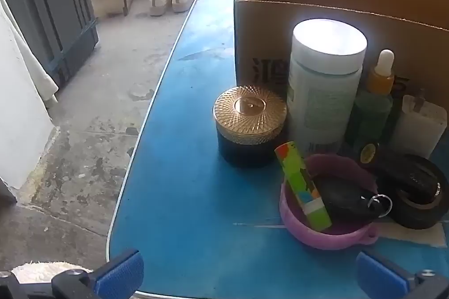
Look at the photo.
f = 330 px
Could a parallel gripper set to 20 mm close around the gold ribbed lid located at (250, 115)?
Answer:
No.
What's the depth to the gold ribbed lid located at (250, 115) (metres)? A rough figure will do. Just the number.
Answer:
0.24
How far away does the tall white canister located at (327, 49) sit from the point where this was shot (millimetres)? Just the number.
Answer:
188
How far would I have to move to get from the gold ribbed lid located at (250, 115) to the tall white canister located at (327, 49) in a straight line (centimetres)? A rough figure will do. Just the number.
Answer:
7
